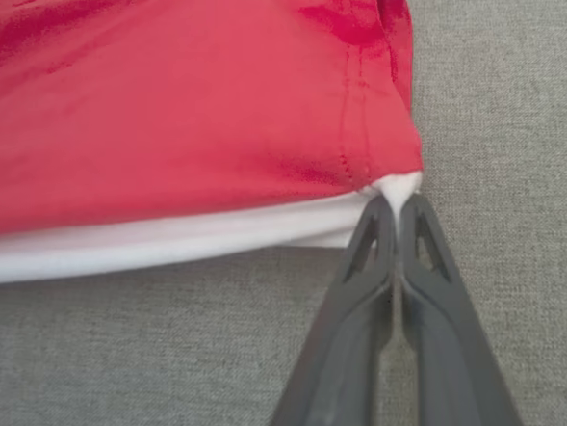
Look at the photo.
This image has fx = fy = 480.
The range from the camera to the point at (201, 358) is 15.3 cm.
In this image, the depth of the point at (102, 315) is roughly 17.3 cm.
The estimated depth of the point at (129, 42) from the camera is 24.1 cm.
The distance from the camera to the point at (177, 199) is 17.0 cm.
distance from the point at (129, 42) to the point at (232, 309) is roughly 14.7 cm
The point at (232, 309) has a depth from the camera of 15.9 cm.
